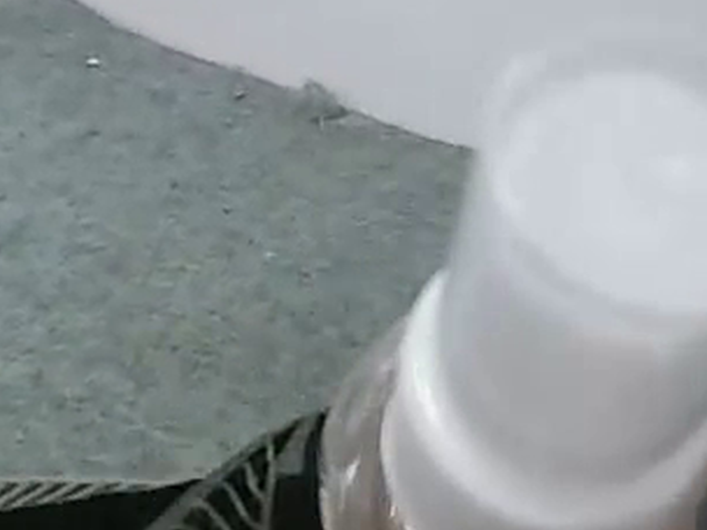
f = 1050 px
* **nearer of the surface at (440, 170) and the surface at (605, 510):** the surface at (605, 510)
* **camera range to the surface at (229, 240):** 515 mm
* **more distant: the surface at (84, 277) or the surface at (505, 493):** the surface at (84, 277)
* **depth at the surface at (198, 96):** 656 mm
